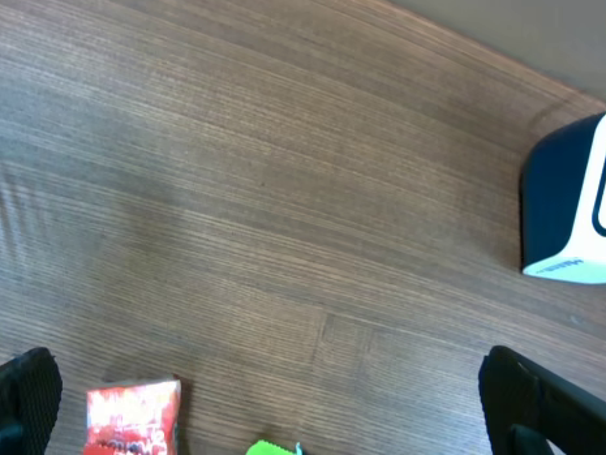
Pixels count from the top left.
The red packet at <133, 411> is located 7 inches from the end effector's fingertips.
